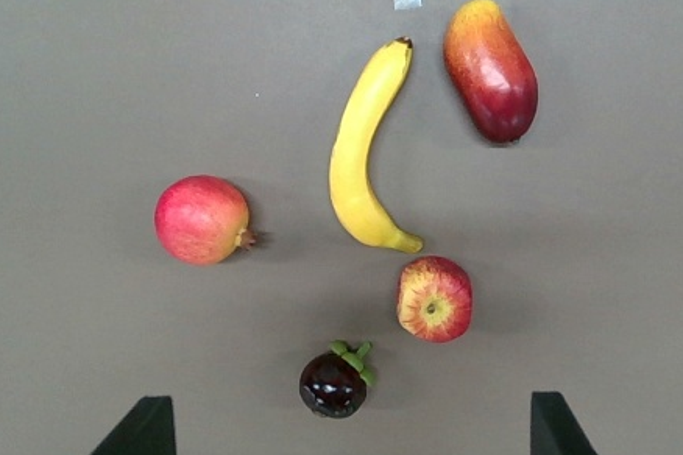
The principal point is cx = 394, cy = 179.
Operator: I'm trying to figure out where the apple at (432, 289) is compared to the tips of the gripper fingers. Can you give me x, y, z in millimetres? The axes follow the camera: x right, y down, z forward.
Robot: (42, 30, 346)
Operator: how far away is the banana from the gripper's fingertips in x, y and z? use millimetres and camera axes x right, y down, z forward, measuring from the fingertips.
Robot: (-16, -31, 363)
